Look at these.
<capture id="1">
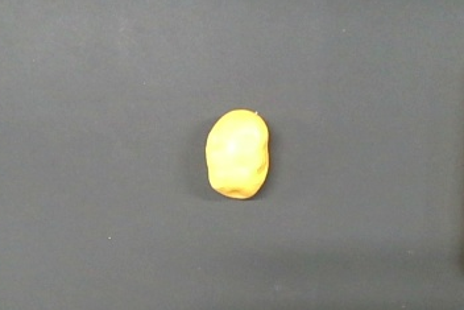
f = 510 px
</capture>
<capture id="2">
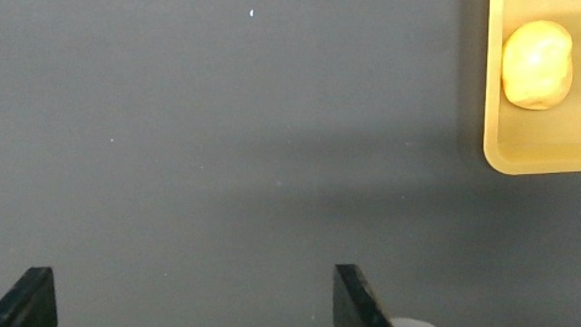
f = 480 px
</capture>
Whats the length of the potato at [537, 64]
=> about 9.2 cm
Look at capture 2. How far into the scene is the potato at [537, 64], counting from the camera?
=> about 47.6 cm
